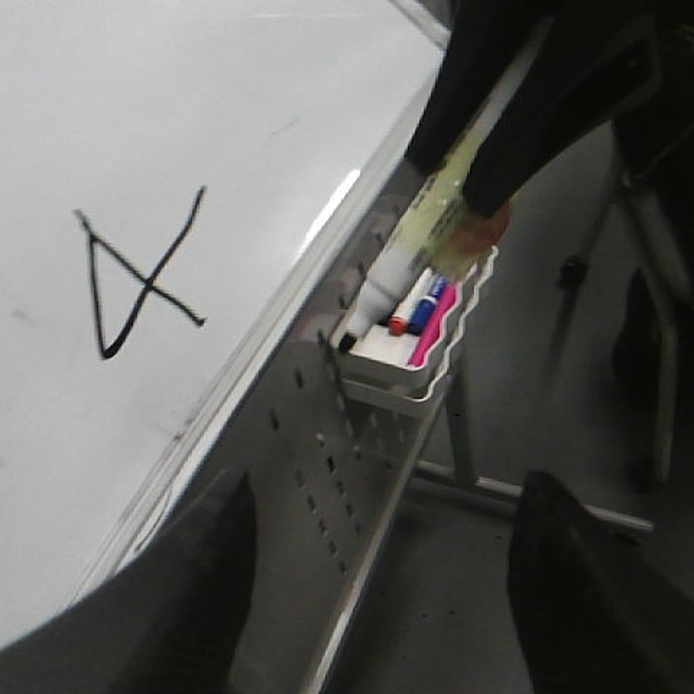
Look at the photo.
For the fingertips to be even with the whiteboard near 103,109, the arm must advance 0.32 m.
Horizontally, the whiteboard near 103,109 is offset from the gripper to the left.
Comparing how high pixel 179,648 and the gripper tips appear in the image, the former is lower.
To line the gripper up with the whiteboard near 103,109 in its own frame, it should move 0.15 m to the left and 0.04 m up.
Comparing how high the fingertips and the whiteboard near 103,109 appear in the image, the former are lower.
